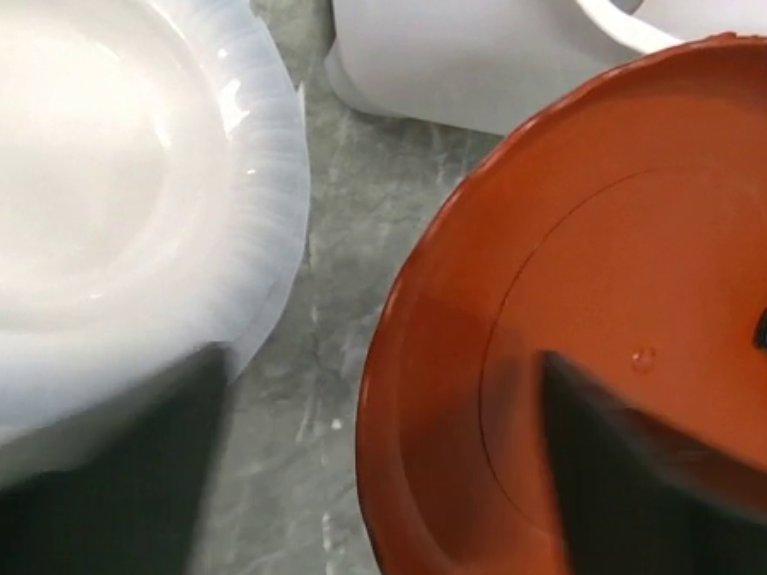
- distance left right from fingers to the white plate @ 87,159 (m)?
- 0.113 m to the left to line up with the white plate @ 87,159.
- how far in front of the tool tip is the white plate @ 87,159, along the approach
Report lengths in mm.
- I'd say 107 mm.
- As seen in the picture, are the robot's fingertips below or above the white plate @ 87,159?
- The robot's fingertips appear below the white plate @ 87,159 in the picture.
